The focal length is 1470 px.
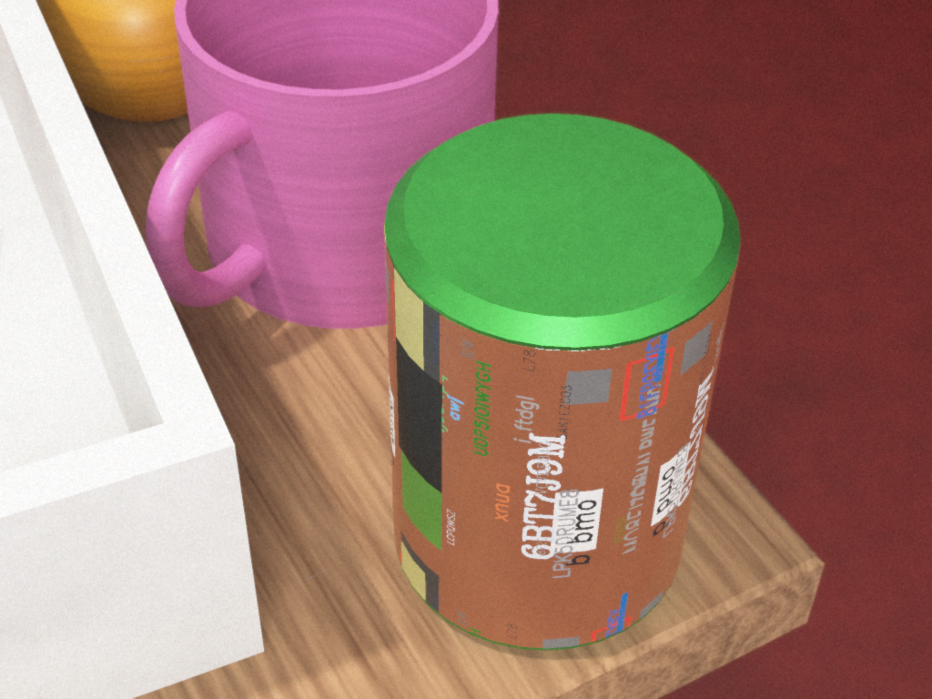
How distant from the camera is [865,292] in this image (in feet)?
5.196

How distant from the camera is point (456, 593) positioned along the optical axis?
348mm

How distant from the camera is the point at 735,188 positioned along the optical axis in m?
1.708

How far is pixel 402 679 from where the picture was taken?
35.1 cm

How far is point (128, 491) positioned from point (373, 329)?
14.7 cm

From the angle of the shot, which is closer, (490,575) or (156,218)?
(490,575)

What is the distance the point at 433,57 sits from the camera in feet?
1.512

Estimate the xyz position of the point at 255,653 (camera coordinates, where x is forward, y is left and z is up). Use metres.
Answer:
(0.355, 0.051, -0.073)

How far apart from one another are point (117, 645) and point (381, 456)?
97 millimetres

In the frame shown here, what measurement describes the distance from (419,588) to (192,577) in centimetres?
6.1

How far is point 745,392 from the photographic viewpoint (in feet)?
4.840

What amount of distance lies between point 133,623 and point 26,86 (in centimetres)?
15.3

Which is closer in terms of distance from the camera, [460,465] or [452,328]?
[452,328]

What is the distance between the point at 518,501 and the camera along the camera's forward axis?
31.5cm

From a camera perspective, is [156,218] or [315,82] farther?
[315,82]

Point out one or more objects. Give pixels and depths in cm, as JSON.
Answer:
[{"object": "mug", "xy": [310, 145], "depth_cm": 38.9}]

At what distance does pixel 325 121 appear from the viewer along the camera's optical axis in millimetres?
384

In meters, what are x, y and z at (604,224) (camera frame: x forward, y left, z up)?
(0.301, -0.028, 0.026)
